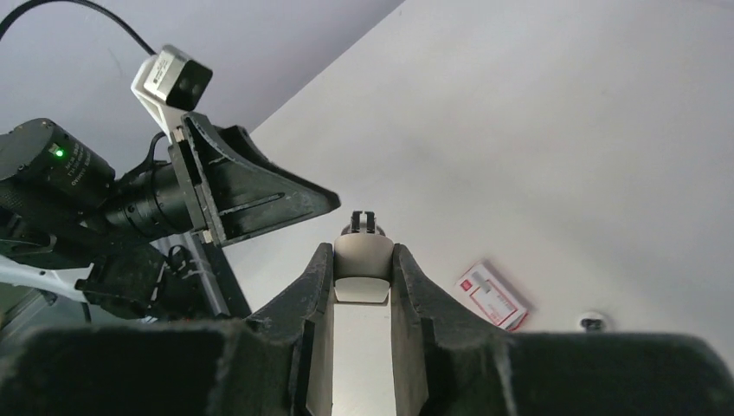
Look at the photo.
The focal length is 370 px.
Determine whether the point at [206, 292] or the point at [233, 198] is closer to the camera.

The point at [233, 198].

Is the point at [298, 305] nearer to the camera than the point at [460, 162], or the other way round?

The point at [298, 305].

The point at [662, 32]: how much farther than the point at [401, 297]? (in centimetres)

36.0cm.

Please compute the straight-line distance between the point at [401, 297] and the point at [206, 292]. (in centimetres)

51.4cm.

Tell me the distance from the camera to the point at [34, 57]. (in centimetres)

53.6cm.

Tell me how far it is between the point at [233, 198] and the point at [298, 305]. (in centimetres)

20.6cm.

